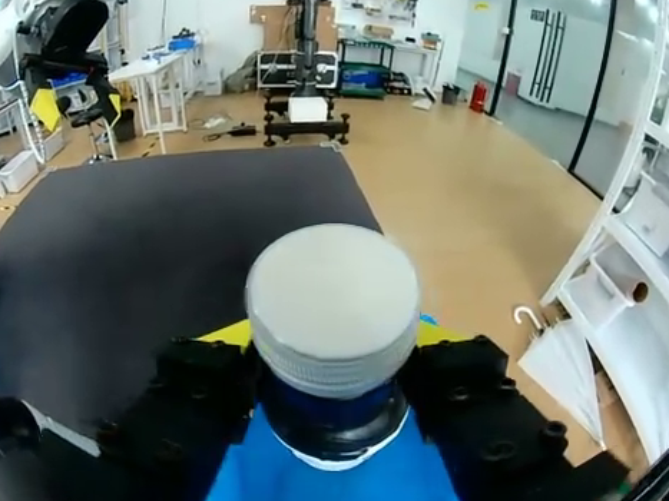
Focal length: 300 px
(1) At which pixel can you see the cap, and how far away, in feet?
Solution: (335, 302), 0.2 ft
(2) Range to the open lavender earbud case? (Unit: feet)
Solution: not in view
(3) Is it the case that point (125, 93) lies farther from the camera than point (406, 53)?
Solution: no
